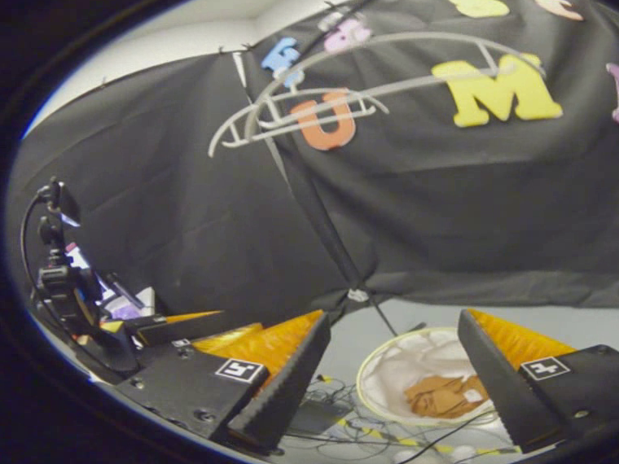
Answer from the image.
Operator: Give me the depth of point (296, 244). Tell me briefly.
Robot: I'd estimate 1.150 meters.
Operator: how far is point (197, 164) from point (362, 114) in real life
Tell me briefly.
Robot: approx 0.769 meters
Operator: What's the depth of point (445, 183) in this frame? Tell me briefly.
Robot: About 0.755 meters from the camera.
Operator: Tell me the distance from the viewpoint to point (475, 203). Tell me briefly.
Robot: Roughly 0.712 meters from the viewpoint.
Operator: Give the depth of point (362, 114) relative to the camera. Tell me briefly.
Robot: It's 0.810 meters away.
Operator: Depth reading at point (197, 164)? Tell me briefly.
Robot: Its depth is about 1.011 meters.
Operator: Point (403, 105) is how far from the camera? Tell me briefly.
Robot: Somewhere near 0.691 meters.
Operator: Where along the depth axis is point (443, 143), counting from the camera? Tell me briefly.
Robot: The depth is 0.685 meters.
